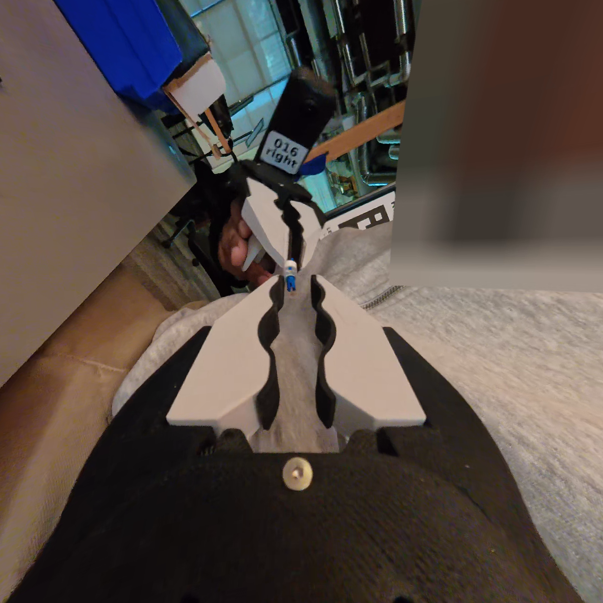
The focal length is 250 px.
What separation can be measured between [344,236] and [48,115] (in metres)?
0.277

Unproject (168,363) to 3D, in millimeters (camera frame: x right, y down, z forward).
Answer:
(-42, 19, 79)

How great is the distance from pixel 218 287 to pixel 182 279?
169.9cm

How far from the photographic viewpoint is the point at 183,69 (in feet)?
1.224

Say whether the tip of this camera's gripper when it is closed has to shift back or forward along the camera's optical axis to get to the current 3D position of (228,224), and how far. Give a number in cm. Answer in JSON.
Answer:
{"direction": "forward", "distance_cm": 8.7}

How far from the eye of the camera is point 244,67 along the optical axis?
4.897 m

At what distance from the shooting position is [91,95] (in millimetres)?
267

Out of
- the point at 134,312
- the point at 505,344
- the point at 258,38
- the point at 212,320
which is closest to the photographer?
the point at 505,344

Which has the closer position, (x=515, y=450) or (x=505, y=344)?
(x=515, y=450)

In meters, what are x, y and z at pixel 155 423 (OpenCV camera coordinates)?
(-0.036, 0.030, 0.063)

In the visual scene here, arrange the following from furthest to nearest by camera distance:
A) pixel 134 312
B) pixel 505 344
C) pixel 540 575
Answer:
pixel 134 312
pixel 505 344
pixel 540 575

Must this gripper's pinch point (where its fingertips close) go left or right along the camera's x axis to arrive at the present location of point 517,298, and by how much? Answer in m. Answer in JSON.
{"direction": "right", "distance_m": 0.142}

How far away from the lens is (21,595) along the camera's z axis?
0.129 feet

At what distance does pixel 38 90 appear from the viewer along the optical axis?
18.4 centimetres

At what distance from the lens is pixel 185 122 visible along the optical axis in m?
3.096

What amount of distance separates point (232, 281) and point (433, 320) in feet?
0.894

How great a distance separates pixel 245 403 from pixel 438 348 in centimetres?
14.5

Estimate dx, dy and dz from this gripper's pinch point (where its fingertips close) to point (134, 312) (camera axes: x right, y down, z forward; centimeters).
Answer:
(-14.9, 2.5, 7.3)

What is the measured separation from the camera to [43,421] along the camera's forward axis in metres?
0.113

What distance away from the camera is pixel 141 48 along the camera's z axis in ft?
1.029

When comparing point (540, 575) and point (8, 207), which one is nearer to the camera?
point (540, 575)

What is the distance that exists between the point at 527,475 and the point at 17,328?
8.68 inches

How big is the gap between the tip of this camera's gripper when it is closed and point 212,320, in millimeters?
88

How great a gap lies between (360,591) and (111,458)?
55 mm

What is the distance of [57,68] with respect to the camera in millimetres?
225

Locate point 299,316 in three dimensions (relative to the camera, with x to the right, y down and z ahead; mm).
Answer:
(-2, 14, 249)

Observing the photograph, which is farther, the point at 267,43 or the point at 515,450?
the point at 267,43
